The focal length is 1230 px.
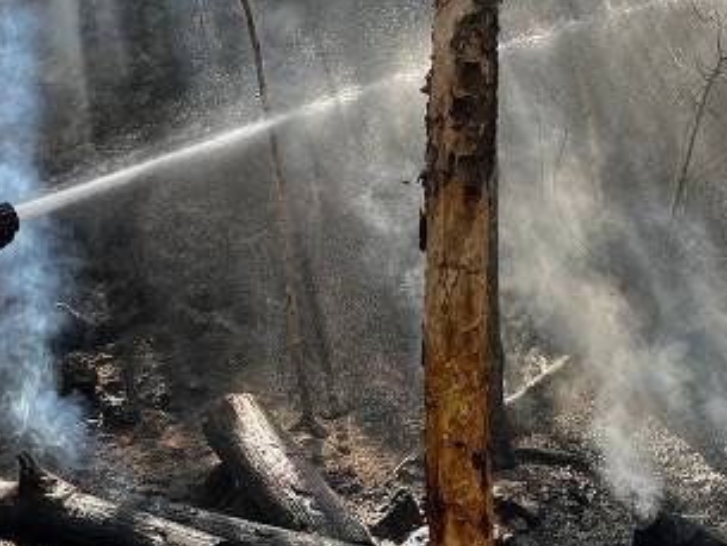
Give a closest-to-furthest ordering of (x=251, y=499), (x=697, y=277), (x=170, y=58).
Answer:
(x=251, y=499)
(x=697, y=277)
(x=170, y=58)

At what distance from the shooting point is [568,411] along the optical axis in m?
10.1

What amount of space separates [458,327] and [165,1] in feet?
38.6

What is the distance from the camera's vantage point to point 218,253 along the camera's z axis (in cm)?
1157

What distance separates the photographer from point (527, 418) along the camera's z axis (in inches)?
393

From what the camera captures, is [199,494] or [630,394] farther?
[630,394]

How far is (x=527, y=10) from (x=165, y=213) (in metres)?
6.02

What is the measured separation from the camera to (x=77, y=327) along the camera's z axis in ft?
34.4

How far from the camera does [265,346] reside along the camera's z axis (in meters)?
10.8

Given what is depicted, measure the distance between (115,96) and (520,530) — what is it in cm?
780

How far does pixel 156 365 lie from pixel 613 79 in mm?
7115

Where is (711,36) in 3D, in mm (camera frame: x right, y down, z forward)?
(4629, -3127, 15779)

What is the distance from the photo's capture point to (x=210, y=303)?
11.1m

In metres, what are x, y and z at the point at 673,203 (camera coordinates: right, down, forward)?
(3.35, -0.74, 13.03)

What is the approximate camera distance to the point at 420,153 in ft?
42.5

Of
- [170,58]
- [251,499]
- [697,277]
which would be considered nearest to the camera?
[251,499]

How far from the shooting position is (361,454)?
9.40 meters

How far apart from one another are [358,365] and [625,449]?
2.39 m

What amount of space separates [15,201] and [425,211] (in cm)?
813

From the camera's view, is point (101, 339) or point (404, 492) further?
point (101, 339)

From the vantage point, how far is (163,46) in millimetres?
14612

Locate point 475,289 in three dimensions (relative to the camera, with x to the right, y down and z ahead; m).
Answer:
(0.40, 0.06, 4.36)
